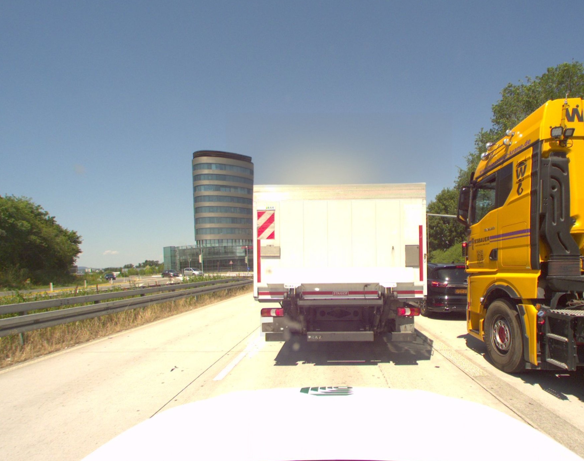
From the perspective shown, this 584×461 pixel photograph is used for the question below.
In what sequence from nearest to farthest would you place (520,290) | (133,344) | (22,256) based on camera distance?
(520,290) < (133,344) < (22,256)

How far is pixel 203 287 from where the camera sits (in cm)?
1438

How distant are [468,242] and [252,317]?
21.6 ft

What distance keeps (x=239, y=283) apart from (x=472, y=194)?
620 inches

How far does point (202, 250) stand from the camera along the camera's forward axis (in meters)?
50.6

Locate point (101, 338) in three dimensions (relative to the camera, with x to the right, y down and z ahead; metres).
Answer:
(-4.21, 2.41, 7.39)

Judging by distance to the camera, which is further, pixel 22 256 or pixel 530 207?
pixel 22 256

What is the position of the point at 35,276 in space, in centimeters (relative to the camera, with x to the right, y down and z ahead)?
(-2480, 467, 3362)

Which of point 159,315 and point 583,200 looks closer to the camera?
point 583,200

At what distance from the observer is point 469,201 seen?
5.72 metres

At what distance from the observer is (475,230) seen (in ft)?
17.3

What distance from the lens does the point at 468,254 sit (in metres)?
5.62

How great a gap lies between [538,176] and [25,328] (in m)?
8.78

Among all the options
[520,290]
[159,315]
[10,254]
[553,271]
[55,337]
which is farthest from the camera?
[10,254]

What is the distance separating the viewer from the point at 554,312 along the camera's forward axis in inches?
130

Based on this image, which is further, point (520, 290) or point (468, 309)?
point (468, 309)

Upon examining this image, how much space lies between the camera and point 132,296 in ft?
33.9

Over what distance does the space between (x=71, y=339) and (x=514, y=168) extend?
347 inches

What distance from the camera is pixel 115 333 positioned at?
7935mm

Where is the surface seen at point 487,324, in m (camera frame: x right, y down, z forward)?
(3.06, 1.45, 4.65)

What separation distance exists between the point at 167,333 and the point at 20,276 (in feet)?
106

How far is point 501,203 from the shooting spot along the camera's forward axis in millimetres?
4478

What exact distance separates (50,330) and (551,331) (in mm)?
9279
